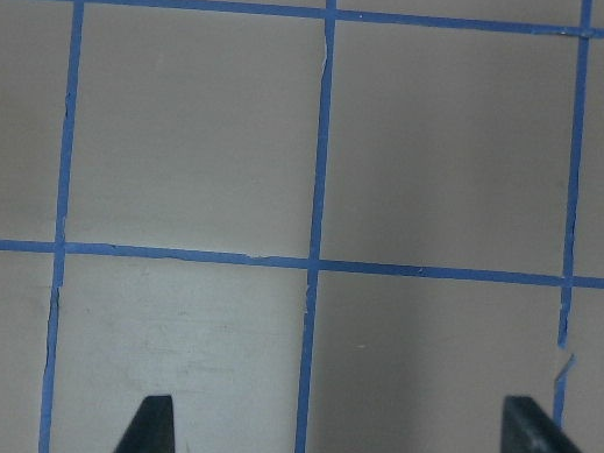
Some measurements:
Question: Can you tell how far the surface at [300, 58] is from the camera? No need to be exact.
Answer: 0.51 m.

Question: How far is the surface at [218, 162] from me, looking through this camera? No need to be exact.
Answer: 0.51 m.

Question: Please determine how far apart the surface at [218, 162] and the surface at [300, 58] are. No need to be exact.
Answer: 0.13 m.

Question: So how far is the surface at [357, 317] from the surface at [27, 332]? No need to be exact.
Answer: 0.31 m.

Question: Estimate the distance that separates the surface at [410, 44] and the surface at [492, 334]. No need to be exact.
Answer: 0.29 m.

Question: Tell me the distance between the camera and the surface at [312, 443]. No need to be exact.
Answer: 0.51 m.

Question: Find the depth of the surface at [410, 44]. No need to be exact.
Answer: 0.52 m.

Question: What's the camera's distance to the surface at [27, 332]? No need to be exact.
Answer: 0.51 m.

